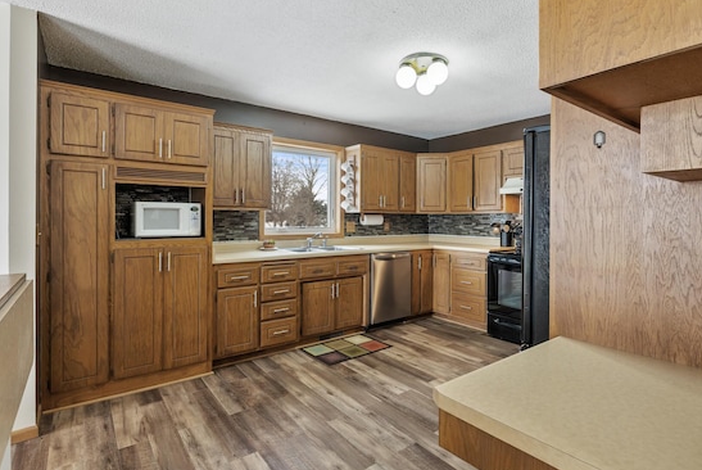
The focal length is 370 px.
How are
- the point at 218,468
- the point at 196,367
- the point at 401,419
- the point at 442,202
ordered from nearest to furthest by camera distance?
the point at 218,468 < the point at 401,419 < the point at 196,367 < the point at 442,202

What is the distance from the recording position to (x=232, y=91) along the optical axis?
3.53m

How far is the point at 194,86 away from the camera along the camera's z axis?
3380mm

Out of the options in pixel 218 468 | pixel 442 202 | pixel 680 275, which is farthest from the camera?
pixel 442 202

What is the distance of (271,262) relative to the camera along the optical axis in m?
3.49

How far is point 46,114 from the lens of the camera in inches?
94.2

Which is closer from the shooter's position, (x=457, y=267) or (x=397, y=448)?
(x=397, y=448)

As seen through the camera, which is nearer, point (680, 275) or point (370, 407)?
point (680, 275)

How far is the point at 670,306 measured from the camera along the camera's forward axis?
1.11 meters

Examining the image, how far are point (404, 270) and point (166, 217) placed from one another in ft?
8.93

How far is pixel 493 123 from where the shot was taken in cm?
481

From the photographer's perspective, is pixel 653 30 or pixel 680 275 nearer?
pixel 653 30

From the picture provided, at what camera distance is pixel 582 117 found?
1.28 meters

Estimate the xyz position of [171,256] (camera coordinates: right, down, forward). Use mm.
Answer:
(-1393, 159, 2893)

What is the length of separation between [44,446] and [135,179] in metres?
1.72

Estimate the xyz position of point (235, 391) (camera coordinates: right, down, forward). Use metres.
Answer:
(-0.86, 1.16, 2.83)

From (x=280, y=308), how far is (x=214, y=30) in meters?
2.35

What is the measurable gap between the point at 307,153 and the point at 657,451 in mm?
4255

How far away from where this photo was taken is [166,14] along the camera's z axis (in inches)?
85.2

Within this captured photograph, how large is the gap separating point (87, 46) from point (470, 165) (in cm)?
414

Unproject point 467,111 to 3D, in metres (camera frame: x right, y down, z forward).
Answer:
(1.33, -1.41, 4.21)

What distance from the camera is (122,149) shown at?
268 cm

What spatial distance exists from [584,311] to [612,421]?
1.95 feet
